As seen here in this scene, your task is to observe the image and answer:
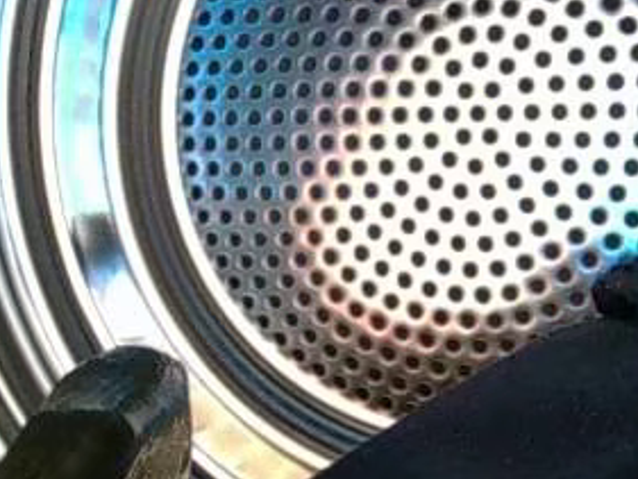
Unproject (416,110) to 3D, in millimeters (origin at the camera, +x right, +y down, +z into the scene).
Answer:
(48, -63, 465)

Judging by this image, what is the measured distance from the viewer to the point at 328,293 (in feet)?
1.564

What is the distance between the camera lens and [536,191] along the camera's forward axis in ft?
1.492

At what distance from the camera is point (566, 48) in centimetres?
44.8

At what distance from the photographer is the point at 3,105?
17.81 inches

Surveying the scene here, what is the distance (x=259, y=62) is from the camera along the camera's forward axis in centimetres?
48.4

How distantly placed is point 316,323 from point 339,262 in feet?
0.112

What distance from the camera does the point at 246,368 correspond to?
47.8 cm

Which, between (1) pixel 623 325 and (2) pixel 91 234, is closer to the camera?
(1) pixel 623 325

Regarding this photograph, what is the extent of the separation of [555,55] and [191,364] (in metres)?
0.236

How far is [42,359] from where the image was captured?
1.491 ft

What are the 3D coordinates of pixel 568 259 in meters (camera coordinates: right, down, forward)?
(0.122, 0.011, 0.452)

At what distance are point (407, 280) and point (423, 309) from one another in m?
0.017

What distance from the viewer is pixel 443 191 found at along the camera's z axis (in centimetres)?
46.4

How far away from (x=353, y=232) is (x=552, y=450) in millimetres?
389

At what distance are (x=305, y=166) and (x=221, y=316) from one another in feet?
0.297

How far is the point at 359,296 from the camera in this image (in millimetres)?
472

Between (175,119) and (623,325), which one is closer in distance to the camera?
(623,325)

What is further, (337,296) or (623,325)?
(337,296)

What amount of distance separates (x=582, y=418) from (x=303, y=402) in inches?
15.49

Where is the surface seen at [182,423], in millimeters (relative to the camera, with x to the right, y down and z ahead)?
(-14, 20, 95)
